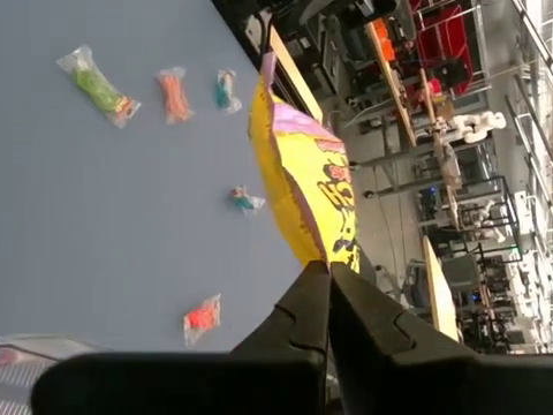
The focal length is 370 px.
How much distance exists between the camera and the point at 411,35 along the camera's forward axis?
323.5cm

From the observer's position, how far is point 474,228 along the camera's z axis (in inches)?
162.80

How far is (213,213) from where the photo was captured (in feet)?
1.624

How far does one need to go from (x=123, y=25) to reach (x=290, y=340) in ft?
1.525

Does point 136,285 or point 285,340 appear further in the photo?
point 136,285

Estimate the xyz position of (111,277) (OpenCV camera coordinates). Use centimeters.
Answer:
(-15.1, 6.4, 34.7)

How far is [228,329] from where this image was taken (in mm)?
472

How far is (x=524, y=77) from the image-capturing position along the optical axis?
406.2 cm

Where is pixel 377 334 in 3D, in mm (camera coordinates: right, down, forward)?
(18, 22, 64)

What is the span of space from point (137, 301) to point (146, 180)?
0.128 metres

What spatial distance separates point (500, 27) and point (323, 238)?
203.84 inches

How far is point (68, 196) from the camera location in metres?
0.328

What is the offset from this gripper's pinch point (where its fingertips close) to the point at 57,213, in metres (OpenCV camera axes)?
(-0.197, -0.014, 0.208)

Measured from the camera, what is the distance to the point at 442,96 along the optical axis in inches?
158.08

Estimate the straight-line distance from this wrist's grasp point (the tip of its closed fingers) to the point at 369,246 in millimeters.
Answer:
4036

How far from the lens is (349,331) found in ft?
0.250

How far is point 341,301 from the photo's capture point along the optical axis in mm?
83

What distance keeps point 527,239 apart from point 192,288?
452.7 cm

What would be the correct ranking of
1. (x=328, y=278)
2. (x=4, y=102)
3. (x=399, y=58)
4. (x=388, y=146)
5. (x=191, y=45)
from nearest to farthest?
(x=328, y=278)
(x=4, y=102)
(x=191, y=45)
(x=399, y=58)
(x=388, y=146)

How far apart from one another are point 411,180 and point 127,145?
13.890 feet

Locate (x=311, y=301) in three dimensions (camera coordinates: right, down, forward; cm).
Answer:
(0.7, 1.9, 7.7)

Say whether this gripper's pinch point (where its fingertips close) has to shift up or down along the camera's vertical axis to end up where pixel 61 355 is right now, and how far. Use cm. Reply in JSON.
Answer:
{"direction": "down", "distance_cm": 9.6}

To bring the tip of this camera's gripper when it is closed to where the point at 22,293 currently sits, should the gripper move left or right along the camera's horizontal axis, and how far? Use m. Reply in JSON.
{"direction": "left", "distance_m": 0.202}

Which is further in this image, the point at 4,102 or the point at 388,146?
the point at 388,146

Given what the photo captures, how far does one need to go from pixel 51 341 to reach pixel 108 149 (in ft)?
0.594

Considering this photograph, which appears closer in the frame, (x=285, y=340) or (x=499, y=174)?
(x=285, y=340)

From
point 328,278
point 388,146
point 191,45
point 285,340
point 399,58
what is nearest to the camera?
point 285,340
